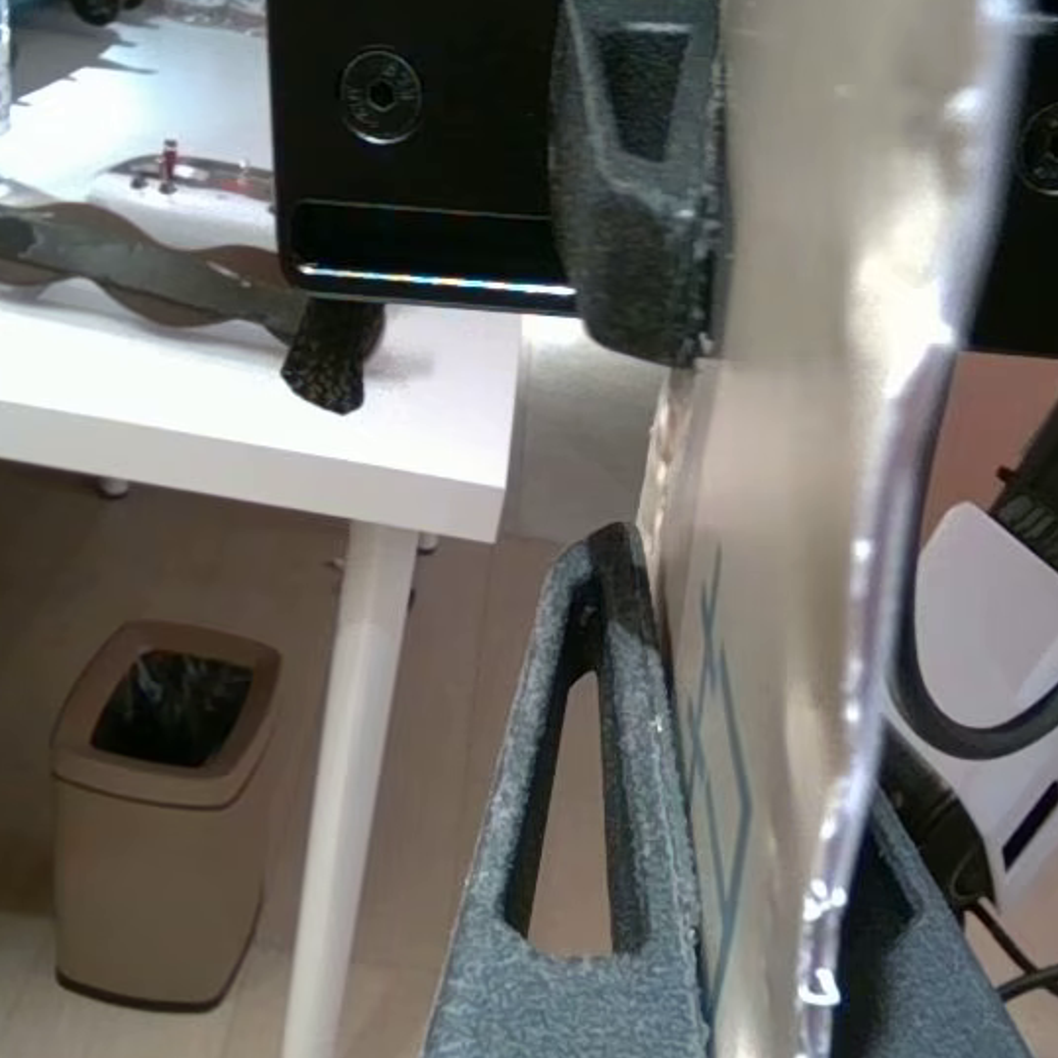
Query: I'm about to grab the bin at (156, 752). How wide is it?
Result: Roughly 0.167 meters
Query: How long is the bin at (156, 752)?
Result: Roughly 0.347 meters
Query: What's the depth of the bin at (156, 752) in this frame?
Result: Roughly 1.105 meters
